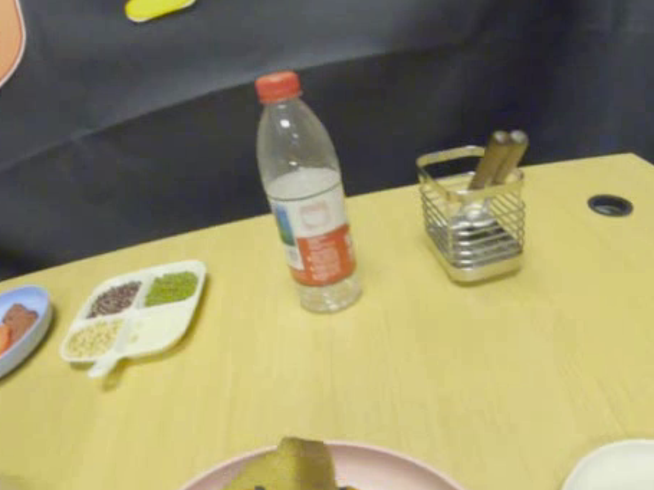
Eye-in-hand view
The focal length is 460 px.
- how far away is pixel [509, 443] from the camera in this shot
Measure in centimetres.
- 25.7 cm, roughly.
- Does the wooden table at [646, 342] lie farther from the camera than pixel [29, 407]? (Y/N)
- N
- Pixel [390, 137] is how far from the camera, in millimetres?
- Its depth is about 729 mm.
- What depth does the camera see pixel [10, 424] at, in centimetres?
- 33.6 cm.
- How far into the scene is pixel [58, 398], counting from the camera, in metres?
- About 0.364 m.
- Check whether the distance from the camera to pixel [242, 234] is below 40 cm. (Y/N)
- N
